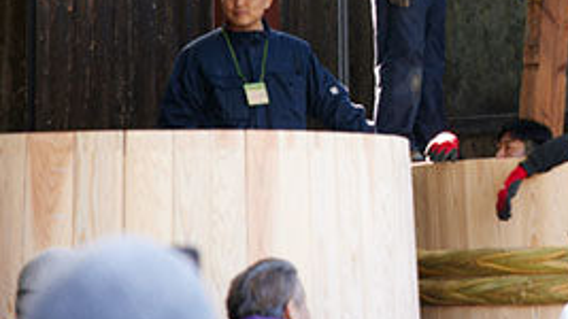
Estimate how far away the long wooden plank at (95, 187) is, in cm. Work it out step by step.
Endpoints: (98, 131), (98, 238)
True size ~ 34.8 cm
Apparent size = 238 - 131 = 107 px
Focal length ~ 2920 px
Distance = focal length * true size / apparent size = 2920 * 34.8 / 107 = 949.7 cm
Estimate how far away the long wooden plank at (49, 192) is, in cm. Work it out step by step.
Endpoints: (50, 133), (49, 248)
True size ~ 37.3 cm
Apparent size = sqrt((50 - 49)**2 + (248 - 133)**2) = 115 px
Distance = focal length * true size / apparent size = 2920 * 37.3 / 115 = 947.1 cm
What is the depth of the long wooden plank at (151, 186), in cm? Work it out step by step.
Endpoints: (149, 130), (149, 236)
True size ~ 34.7 cm
Apparent size = 236 - 130 = 106 px
Distance = focal length * true size / apparent size = 2920 * 34.7 / 106 = 955.9 cm
